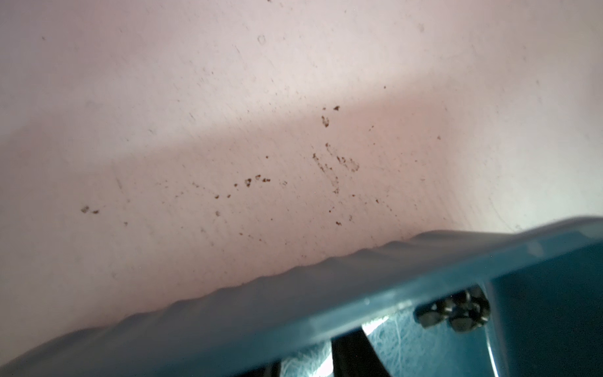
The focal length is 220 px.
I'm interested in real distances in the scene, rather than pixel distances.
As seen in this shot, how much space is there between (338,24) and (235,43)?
55mm

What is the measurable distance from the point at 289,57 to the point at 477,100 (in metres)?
0.113

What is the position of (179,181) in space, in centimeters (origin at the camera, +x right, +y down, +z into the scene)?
(-5.3, -0.3, 9.6)

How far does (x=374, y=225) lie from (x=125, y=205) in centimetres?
11.1

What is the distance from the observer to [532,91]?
13.7 centimetres

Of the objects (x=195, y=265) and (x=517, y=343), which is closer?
(x=195, y=265)

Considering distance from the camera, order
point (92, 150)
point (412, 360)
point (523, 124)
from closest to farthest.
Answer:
point (92, 150) → point (412, 360) → point (523, 124)

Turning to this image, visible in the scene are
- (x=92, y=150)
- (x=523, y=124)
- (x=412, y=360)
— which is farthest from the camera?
(x=523, y=124)

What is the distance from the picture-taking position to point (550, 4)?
146 mm

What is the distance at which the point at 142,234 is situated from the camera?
3.65 inches

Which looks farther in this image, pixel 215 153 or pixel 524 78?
pixel 524 78

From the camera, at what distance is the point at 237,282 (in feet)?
0.320

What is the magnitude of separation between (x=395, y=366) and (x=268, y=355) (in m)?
0.105

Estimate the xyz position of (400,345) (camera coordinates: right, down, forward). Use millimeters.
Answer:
(50, 74, 112)

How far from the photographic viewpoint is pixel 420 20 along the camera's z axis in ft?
0.409

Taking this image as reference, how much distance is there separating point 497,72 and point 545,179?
0.070 meters

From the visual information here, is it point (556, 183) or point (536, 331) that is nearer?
point (536, 331)

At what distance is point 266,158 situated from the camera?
0.339 feet

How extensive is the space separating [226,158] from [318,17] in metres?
0.083

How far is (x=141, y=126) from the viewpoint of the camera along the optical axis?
95 millimetres

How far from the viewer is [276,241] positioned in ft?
0.333

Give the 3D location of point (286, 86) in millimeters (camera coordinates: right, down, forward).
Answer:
(-7, -47, 107)

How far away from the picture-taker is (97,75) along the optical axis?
3.70 inches
